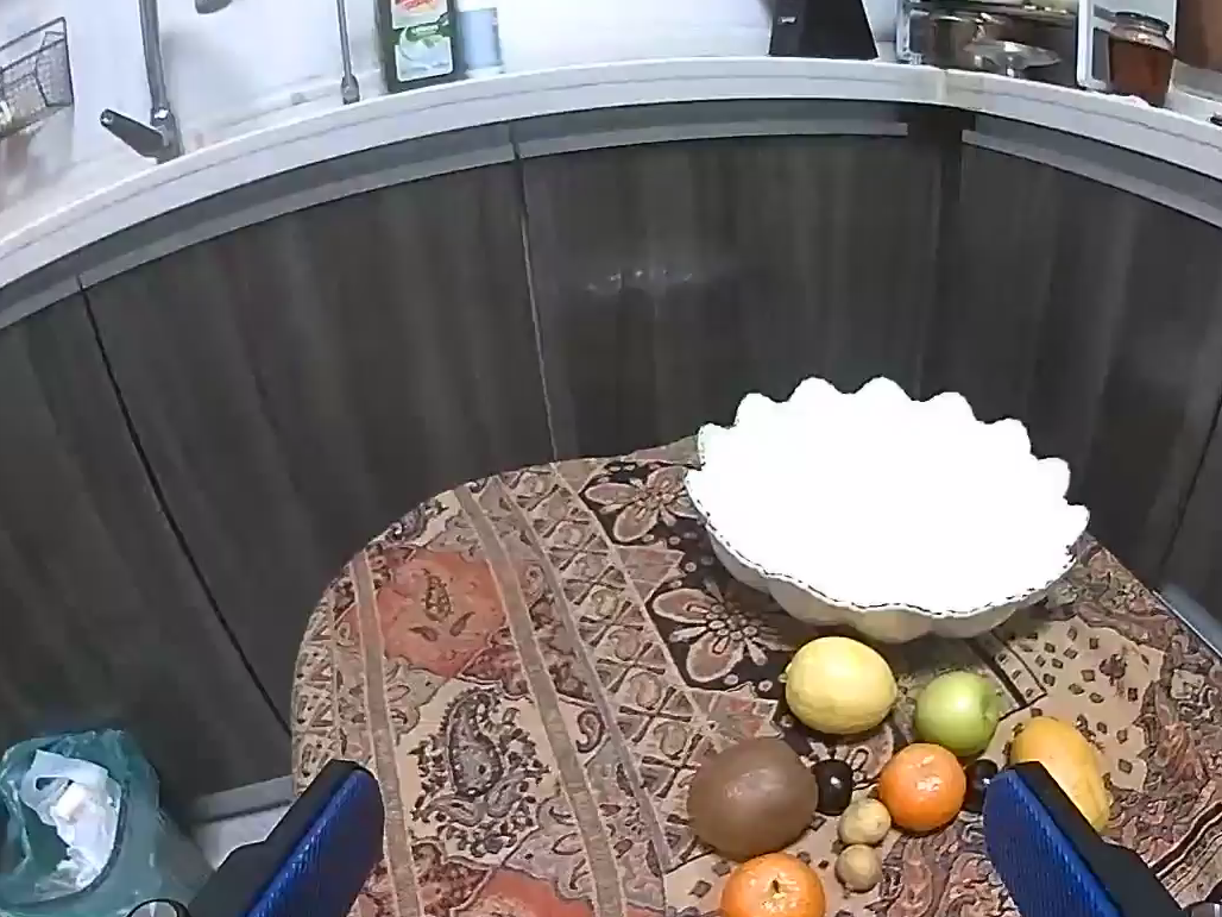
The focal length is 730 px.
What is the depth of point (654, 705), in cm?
43.6
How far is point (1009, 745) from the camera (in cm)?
39.4
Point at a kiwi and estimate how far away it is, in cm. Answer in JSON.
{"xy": [753, 795], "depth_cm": 33.7}
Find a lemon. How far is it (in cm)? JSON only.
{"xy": [842, 685], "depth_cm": 38.7}
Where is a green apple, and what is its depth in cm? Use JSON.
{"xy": [957, 711], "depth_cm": 37.4}
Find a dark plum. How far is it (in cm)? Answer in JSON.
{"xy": [832, 783], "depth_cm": 36.7}
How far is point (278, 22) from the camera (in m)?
0.72
